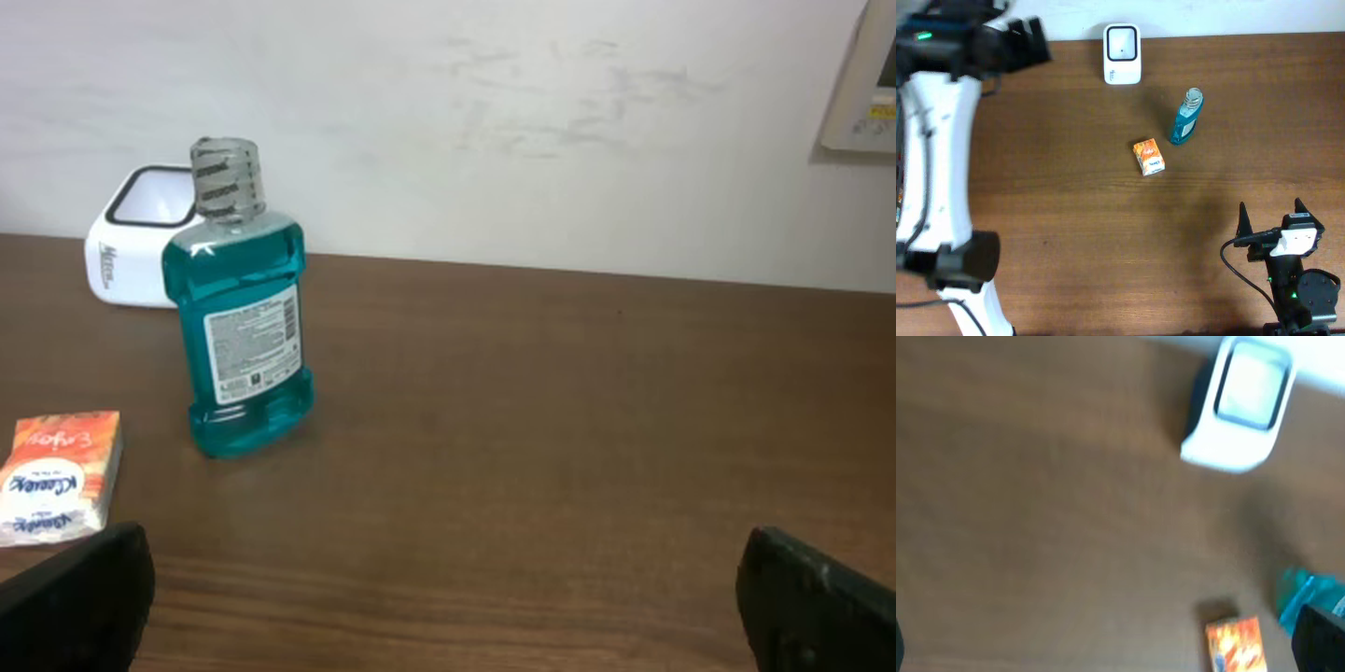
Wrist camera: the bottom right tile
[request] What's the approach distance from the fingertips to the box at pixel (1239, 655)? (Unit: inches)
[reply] Approximately 8.9 in.
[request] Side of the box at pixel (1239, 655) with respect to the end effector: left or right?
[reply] Right.
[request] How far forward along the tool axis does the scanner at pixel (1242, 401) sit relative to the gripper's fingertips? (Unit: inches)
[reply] Approximately 13.7 in.
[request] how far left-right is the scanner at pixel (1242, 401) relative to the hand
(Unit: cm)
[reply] Right 14.9 cm.
